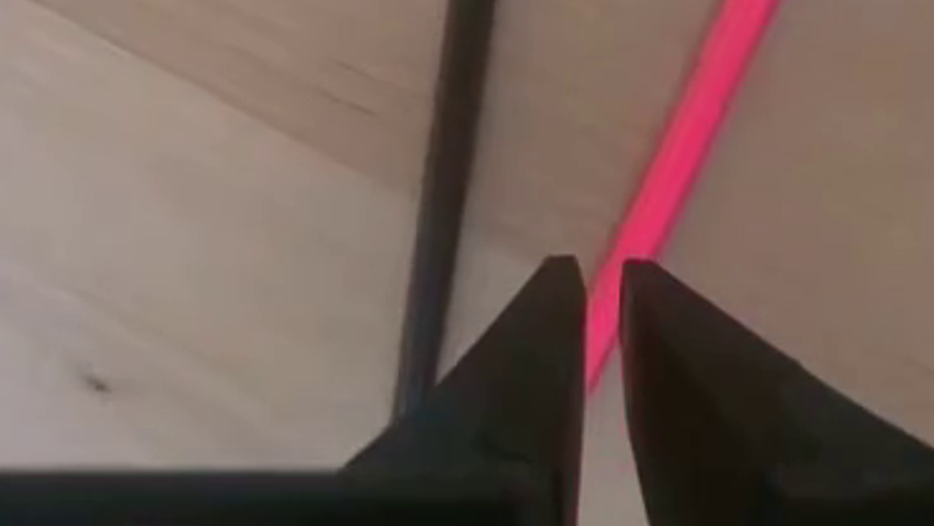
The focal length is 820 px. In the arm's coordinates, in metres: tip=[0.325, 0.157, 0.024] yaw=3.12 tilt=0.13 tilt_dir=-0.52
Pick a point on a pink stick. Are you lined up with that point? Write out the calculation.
Pink stick: pixel (757, 16)
Spot straight below the gripper: (623, 210)
Gap right in the picture ≈ 0.020 m
Gap up in the picture ≈ 0.033 m
Picture right, in the arm's axes = (cos(yaw), sin(yaw)) = (cos(3.12), sin(3.12)) = (-1.000, 0.022)
Picture up, in the arm's axes = (-sin(yaw), cos(yaw)) = (-0.022, -1.000)
Move = gap right × picture right + gap up × picture up = 0.020 × (-1.000, 0.022) + 0.033 × (-0.022, -1.000) = (-0.021, -0.033) m
Goal = tip + move = (0.325, 0.157) + (-0.021, -0.033) = (0.304, 0.124) m
Distance to move = √((-0.021)² + (-0.033)²) = 0.039 m
Lined up (within 0.02 m)? 0.039 ≥ 0.02, so no
